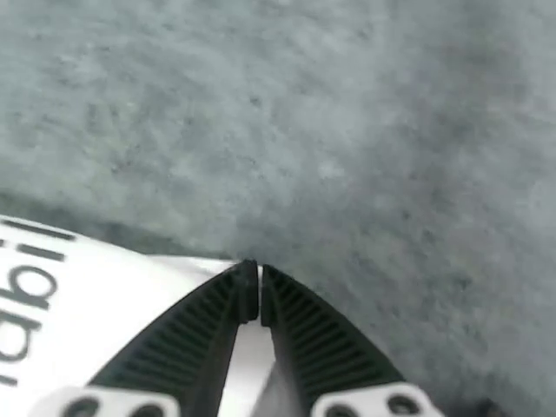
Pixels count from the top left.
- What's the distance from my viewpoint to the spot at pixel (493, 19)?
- The spot at pixel (493, 19) is at a depth of 13.6 cm.
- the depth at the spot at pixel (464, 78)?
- From where the picture was taken, the spot at pixel (464, 78) is about 13.6 cm away.
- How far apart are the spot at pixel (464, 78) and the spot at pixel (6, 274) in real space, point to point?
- The distance from the spot at pixel (464, 78) to the spot at pixel (6, 274) is 15.6 cm.
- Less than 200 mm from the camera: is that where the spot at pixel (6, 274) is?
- yep
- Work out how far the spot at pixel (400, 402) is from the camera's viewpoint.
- From the lens, the spot at pixel (400, 402) is about 7.5 cm away.
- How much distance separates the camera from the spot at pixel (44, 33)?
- The spot at pixel (44, 33) has a depth from the camera of 11.2 cm.
